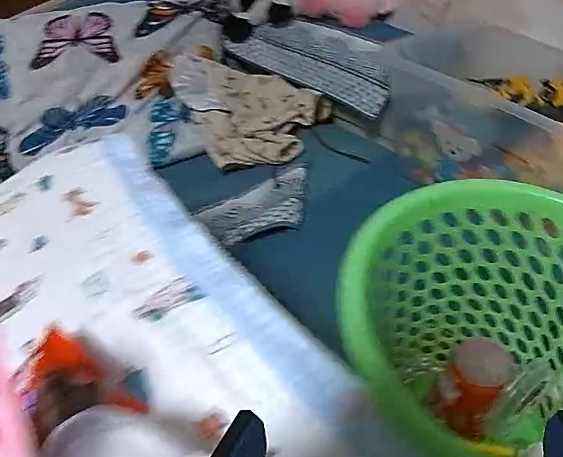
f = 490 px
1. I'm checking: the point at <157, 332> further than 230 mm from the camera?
yes
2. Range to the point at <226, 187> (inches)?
37.0 in
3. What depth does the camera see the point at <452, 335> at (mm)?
451 mm
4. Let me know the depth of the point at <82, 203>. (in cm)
42.6 cm
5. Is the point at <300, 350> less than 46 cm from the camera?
yes
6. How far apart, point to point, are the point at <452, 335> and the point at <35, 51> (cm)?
102.8 cm
